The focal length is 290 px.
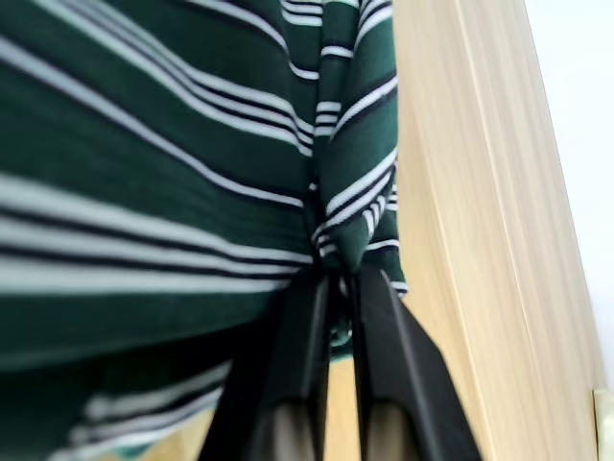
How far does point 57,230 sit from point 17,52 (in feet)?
0.138

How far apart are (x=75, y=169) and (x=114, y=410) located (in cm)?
6.1

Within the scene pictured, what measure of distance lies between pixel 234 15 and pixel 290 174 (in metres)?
0.053

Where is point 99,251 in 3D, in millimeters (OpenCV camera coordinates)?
(-54, 1, 73)

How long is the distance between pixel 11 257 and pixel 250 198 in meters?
0.058

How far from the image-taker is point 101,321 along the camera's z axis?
7.2 centimetres

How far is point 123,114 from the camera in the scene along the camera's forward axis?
0.262ft

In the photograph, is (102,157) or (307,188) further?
(307,188)

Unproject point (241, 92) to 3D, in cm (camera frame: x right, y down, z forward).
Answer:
(-2.4, -5.1, 9.6)

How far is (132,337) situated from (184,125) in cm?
6.3

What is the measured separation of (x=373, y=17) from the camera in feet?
0.398

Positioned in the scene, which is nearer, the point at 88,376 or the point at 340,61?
the point at 88,376

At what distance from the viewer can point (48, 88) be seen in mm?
69

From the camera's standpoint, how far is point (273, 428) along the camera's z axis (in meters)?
0.050

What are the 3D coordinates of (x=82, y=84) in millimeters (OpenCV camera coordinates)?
(-59, -41, 74)

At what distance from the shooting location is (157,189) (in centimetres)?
8.2

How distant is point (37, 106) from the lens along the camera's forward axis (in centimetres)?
6.7

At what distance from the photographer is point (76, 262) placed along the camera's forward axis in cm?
7.1

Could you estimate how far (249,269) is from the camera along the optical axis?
0.302ft
